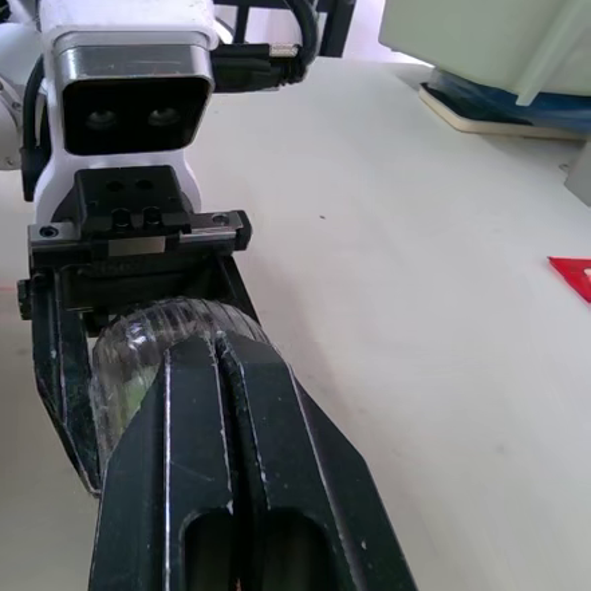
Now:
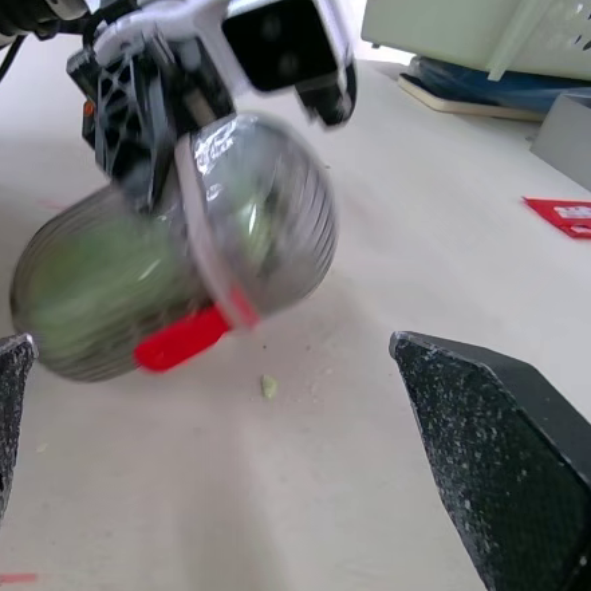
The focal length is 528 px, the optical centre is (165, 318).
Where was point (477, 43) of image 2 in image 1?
[504, 63]
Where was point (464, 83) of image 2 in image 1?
[492, 100]
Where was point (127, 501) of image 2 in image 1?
out of view
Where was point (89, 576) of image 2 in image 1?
out of view
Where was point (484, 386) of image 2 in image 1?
on the gripper
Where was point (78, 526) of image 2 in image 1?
out of view
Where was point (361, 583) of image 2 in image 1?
out of view
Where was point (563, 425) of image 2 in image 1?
on the gripper
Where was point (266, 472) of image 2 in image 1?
out of view
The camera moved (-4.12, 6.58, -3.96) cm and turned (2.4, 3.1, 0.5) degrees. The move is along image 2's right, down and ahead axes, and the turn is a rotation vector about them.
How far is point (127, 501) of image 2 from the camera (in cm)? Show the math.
Same point in image 1: out of view, so can't triangulate
Depth ≈ 17.0 cm
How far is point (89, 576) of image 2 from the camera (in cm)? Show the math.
Same point in image 1: out of view, so can't triangulate
Depth ≈ 15.0 cm
